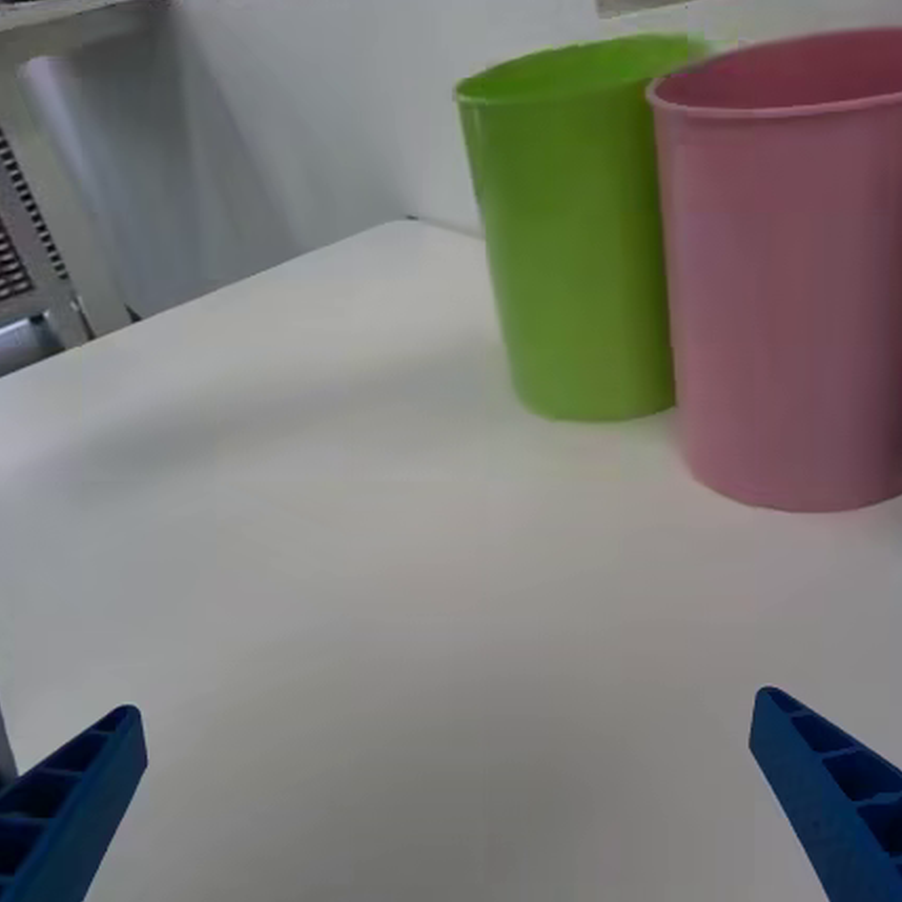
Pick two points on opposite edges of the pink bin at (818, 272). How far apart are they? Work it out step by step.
Physical size ≈ 26.3 cm
Edge pixels: (802, 36), (802, 511)
Size in pixels = 511 - 36 = 475 px
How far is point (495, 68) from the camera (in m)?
0.555
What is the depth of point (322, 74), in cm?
104.4
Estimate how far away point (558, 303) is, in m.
0.529
